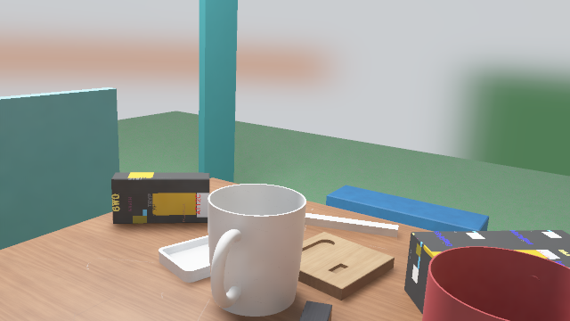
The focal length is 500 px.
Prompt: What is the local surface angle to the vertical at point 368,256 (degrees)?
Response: 90

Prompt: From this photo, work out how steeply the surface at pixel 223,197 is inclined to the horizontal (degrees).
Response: 90

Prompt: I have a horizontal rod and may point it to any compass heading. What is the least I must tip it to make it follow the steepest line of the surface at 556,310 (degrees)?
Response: 89

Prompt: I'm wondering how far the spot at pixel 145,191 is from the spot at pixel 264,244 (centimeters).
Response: 23.8

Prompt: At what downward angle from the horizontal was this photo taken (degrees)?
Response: 15

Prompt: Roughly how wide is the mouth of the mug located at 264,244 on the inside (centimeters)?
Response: 7.9

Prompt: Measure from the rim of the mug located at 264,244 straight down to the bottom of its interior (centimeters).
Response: 8.4

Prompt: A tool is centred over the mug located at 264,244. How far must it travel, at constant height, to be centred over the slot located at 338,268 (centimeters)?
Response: 8.4

